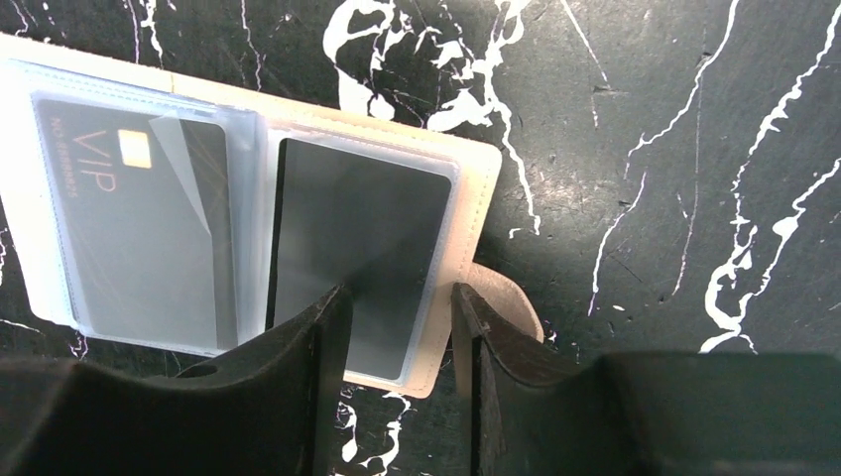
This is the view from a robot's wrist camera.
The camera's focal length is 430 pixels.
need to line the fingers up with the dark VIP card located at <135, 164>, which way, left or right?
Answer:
left
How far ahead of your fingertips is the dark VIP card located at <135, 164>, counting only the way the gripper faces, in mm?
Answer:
27 millimeters
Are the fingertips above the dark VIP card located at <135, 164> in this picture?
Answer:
no
